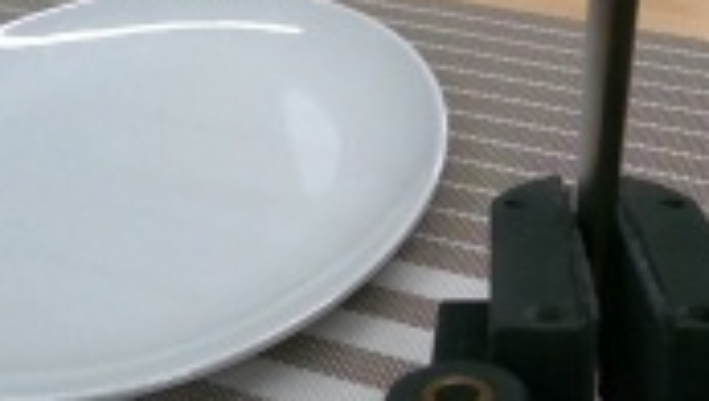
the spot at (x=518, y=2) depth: 0.37 meters
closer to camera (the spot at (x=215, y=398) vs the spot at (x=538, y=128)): The spot at (x=215, y=398)
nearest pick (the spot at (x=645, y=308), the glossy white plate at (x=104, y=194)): The spot at (x=645, y=308)
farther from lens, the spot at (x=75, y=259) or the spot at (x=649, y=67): The spot at (x=649, y=67)
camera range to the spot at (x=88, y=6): 0.37 meters
